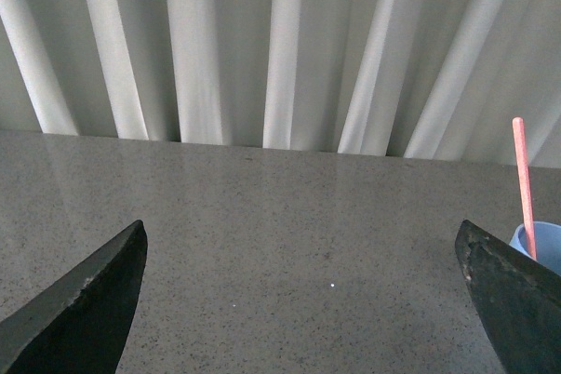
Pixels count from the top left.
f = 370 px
Relative to where the hand is now, is the blue cup left or right?

right

What is the remaining forward travel for the fingers to reach the blue cup, in metres?

roughly 0.206 metres

